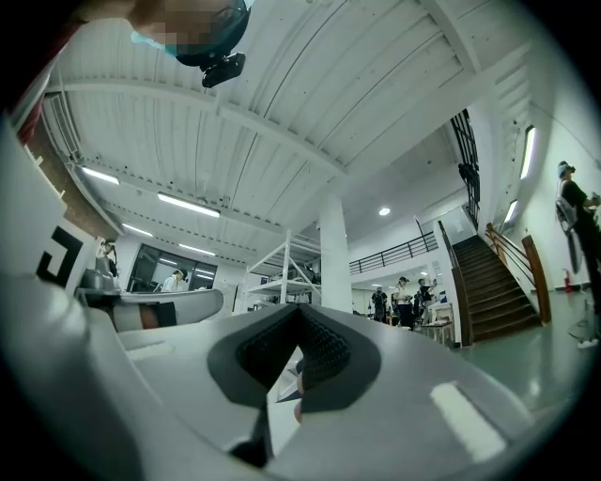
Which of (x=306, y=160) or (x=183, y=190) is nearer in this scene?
(x=306, y=160)

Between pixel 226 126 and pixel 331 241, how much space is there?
190.8 cm

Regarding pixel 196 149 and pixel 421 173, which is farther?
pixel 421 173

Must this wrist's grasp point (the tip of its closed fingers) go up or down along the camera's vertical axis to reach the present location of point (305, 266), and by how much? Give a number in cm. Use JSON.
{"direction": "down", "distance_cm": 32.4}

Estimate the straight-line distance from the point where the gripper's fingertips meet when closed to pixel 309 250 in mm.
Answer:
1696

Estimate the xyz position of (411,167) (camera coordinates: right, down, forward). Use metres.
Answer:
(4.111, -2.527, 4.207)

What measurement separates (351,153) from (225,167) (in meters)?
1.812

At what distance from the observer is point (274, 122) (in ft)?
4.413

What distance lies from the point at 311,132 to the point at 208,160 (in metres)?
1.514

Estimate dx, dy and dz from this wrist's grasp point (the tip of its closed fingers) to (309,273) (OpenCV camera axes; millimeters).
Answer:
(108, 407, 1574)

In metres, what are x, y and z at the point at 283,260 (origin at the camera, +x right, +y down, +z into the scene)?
(-0.275, 0.384, 2.157)

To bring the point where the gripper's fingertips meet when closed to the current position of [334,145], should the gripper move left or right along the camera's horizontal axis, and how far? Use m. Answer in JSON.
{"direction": "right", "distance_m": 0.424}

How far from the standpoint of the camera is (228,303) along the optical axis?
4823mm

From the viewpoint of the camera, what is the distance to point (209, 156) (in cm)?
169.9

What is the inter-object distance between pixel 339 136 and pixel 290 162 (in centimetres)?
72.0

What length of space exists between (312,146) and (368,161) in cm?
71.6

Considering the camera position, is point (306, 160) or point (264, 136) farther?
point (306, 160)

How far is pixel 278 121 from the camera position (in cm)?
134.0

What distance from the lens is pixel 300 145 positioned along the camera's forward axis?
4.670ft

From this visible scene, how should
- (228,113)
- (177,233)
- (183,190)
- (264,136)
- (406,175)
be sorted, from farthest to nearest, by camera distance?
(406,175)
(177,233)
(183,190)
(264,136)
(228,113)

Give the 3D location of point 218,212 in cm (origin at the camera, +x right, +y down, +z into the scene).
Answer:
(-146.1, -40.5, 229.7)

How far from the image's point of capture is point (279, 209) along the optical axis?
9.018ft

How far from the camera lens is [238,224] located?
333.5cm

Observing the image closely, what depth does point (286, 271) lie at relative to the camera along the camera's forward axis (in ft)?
4.698

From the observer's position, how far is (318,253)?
185.9 cm

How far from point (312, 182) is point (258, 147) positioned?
3.092 feet

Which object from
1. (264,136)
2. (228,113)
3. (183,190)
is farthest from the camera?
(183,190)
